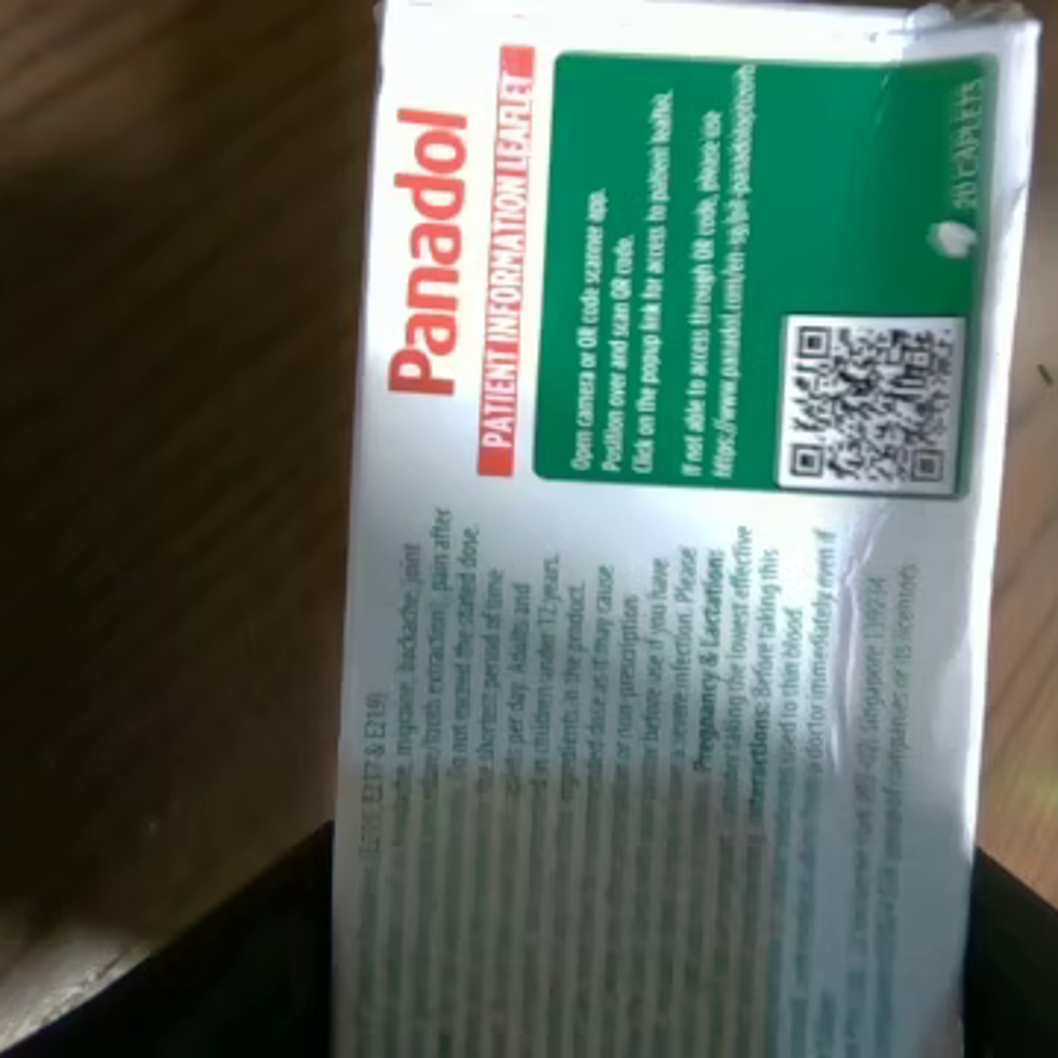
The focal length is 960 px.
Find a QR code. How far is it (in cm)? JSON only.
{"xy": [871, 365], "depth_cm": 6.7}
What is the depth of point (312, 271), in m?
0.119
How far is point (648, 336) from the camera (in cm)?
6.7
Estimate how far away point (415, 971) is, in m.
0.072
